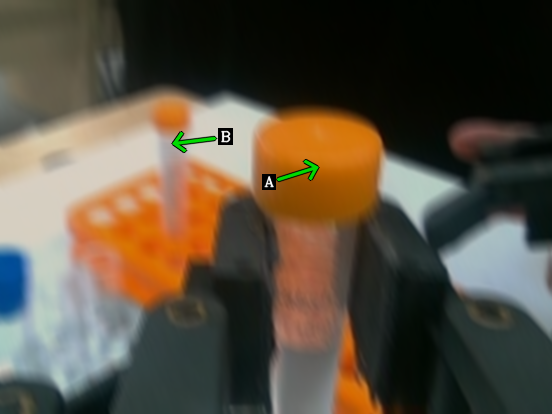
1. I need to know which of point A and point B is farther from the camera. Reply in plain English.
That's point B.
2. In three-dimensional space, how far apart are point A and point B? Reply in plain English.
approx 216 millimetres
